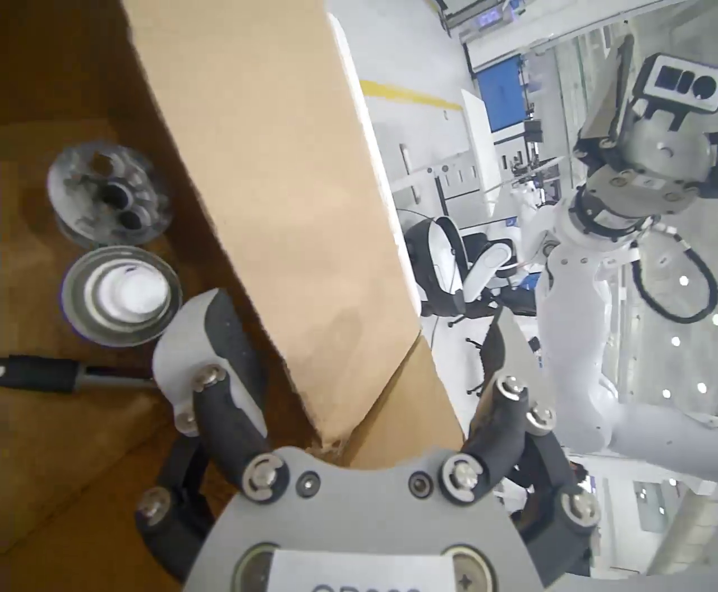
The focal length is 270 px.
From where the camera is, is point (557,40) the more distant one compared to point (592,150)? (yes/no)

Yes

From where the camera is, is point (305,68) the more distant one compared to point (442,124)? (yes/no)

No

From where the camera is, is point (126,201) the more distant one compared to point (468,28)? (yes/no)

No

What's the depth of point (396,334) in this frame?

~0.182 m

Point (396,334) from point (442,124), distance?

~3.890 m

